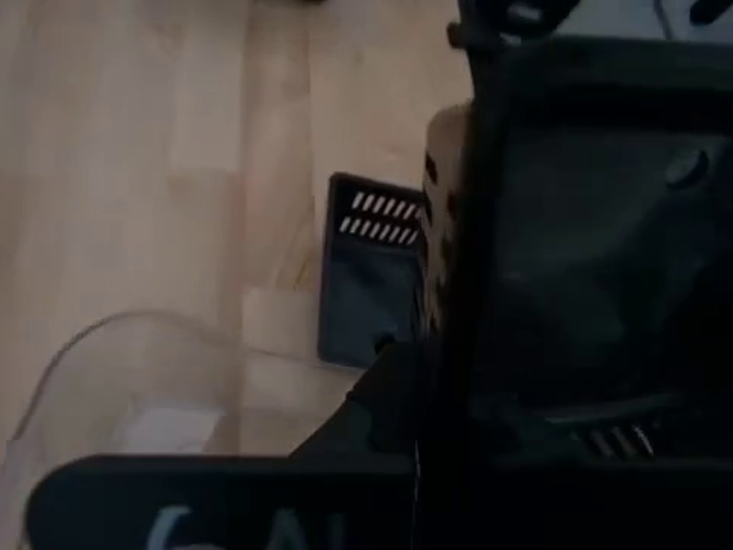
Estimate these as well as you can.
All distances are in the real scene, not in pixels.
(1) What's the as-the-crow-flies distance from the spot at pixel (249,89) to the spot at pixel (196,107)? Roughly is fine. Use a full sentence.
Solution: The spot at pixel (249,89) and the spot at pixel (196,107) sit about 5 cm from each other.
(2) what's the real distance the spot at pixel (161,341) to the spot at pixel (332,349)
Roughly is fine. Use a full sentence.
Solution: Measured point to point, the spot at pixel (161,341) and the spot at pixel (332,349) are 10 cm apart.
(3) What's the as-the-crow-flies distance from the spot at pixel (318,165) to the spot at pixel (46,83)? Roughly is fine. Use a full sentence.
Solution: From the spot at pixel (318,165) to the spot at pixel (46,83) it is 18 cm.
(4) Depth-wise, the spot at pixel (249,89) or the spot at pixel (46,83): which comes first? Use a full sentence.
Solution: Of the spot at pixel (249,89) and the spot at pixel (46,83), the lower depth value goes to the spot at pixel (46,83).
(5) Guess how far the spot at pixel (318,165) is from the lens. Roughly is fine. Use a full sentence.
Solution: In camera coordinates, the spot at pixel (318,165) has a depth of 38 cm.
